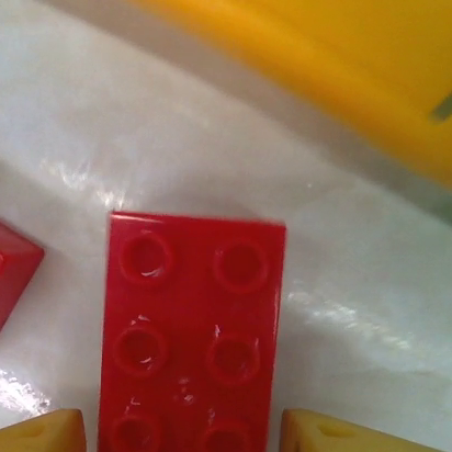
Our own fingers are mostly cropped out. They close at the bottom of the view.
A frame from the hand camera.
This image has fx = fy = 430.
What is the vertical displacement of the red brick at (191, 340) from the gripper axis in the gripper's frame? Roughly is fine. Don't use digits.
three centimetres up
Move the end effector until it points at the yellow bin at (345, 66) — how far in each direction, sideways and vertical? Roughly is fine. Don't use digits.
two centimetres right and seven centimetres up
